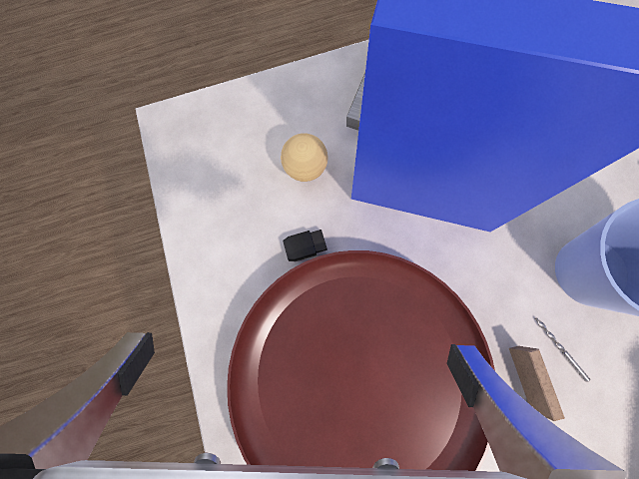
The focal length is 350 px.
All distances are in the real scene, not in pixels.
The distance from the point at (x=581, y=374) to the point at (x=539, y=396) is 0.05 m.
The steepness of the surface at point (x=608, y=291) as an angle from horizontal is 80 deg.
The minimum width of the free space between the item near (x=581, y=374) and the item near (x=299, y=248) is 0.19 m.
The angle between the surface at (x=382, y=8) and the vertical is 88 deg.
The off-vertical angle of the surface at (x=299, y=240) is 90 deg.
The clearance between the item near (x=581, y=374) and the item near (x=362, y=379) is 0.06 m.
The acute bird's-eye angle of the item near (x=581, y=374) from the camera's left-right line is 55 deg.
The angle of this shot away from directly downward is 13 deg.
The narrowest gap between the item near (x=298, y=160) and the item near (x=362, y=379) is 0.07 m.
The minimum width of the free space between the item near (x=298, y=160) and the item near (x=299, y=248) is 0.05 m.
